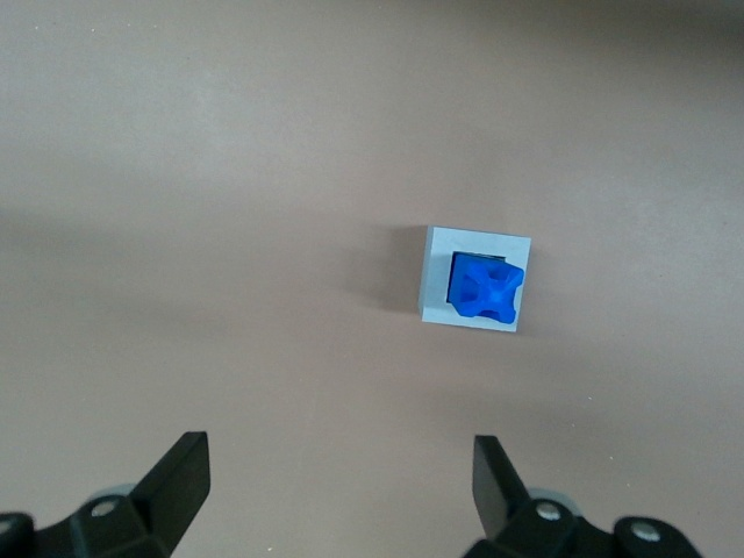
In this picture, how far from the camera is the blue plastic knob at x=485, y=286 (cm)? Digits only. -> 34.2
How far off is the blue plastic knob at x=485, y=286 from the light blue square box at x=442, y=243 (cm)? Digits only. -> 8.1
